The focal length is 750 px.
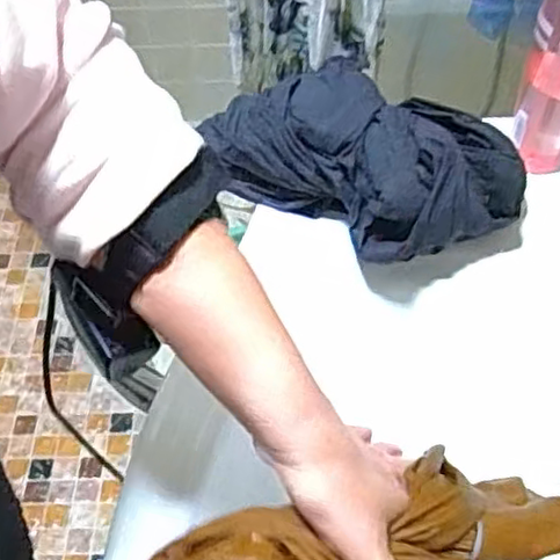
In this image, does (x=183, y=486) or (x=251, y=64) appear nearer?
(x=183, y=486)

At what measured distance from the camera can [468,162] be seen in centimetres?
60.7

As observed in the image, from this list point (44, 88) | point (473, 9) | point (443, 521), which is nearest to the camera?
point (44, 88)

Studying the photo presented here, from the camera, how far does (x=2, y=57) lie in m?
0.319

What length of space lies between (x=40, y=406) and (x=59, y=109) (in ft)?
4.708

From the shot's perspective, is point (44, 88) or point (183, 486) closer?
point (44, 88)

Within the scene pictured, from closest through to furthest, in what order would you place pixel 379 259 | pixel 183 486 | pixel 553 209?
pixel 183 486
pixel 379 259
pixel 553 209

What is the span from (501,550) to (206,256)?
22.3 cm

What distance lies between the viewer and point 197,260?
35.3 centimetres

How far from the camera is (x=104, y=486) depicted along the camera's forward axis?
1505mm

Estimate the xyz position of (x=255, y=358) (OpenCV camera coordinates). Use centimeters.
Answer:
(-1.1, 3.8, 34.9)

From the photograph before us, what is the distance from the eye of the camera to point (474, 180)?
60.9 centimetres

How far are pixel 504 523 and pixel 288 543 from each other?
0.135 metres

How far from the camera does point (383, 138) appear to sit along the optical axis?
615mm

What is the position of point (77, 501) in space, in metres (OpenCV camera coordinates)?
(-0.412, 0.451, 1.484)

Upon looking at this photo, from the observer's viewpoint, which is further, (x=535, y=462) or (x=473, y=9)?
(x=473, y=9)

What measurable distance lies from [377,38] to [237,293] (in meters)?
0.495

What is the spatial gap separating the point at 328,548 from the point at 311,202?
15.24 inches

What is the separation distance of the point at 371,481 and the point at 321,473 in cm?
3.2

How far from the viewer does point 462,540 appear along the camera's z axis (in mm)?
382

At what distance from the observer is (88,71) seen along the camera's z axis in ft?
1.154

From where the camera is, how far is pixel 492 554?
1.271 feet

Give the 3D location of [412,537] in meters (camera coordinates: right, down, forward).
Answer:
(0.068, 0.133, 0.372)
